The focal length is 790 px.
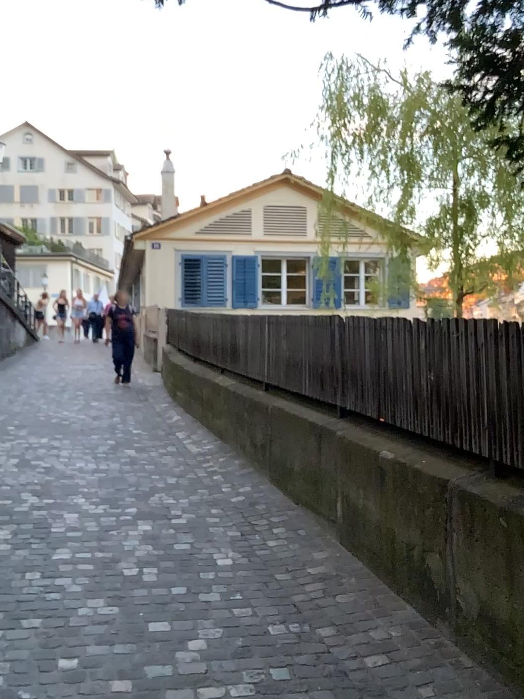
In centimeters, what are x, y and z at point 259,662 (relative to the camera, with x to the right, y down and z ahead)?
(-1, 123, 318)

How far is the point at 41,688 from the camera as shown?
2.93 metres

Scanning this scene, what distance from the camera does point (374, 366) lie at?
14.7ft

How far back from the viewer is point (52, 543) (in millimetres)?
4508

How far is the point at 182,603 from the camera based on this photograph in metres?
3.74

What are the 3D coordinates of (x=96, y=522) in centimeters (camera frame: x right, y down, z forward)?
(-101, 106, 494)

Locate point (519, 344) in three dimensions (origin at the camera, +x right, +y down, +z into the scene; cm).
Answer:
(100, -2, 305)

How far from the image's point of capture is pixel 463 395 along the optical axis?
3497 mm

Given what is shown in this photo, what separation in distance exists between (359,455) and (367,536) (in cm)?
45

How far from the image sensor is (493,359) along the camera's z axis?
10.6 ft

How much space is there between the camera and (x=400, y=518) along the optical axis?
390cm

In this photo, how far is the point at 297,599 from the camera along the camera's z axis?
382 cm

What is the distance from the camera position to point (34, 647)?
10.7 ft

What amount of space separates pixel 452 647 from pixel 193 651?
3.47ft
